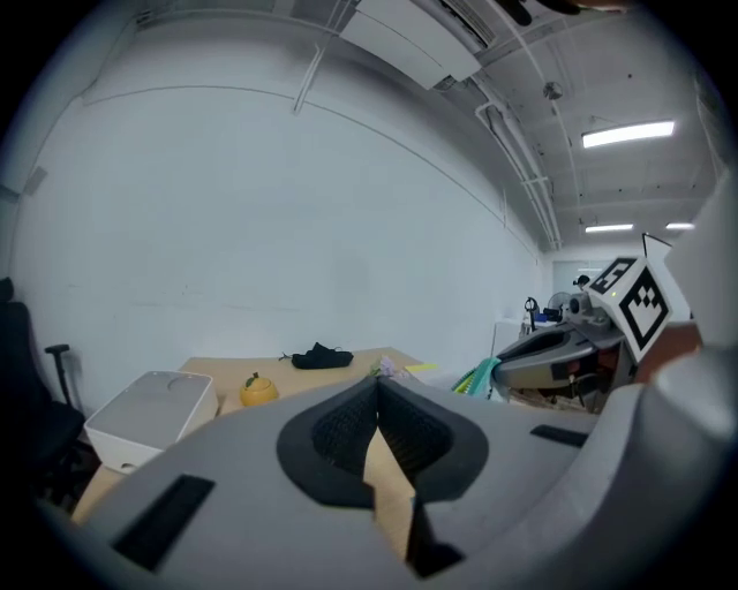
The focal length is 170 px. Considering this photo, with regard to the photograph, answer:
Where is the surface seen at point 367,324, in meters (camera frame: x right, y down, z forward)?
(-0.031, 0.172, 0.927)

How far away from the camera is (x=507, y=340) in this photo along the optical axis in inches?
66.53

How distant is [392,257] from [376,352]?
539mm

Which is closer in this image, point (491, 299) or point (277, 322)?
point (277, 322)

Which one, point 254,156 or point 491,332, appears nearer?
point 254,156

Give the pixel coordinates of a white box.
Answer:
(144, 409)

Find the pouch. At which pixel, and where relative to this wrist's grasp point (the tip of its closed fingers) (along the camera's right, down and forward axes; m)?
(479, 376), offset (0.097, 0.030, 0.037)

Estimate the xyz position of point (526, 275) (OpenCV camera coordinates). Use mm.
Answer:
(2812, -305, 2583)

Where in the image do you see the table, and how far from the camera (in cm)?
(219, 371), 46.4 cm

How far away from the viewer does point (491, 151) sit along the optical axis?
1.880 meters

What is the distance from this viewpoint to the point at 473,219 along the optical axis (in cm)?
151.6

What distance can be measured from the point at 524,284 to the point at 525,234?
0.910 m

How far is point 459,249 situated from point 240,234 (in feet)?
4.925

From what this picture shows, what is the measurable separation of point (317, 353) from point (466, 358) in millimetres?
1463

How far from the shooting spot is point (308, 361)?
25.83 inches

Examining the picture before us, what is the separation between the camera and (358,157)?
84.6 centimetres

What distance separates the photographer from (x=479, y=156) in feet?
5.474

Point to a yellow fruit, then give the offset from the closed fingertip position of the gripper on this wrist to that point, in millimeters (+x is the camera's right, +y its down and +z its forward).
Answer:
(258,390), offset (-290, 188, 242)

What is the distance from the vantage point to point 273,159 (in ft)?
2.043

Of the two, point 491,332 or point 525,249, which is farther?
point 525,249

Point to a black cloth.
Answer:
(323, 357)

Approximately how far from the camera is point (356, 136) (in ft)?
2.726
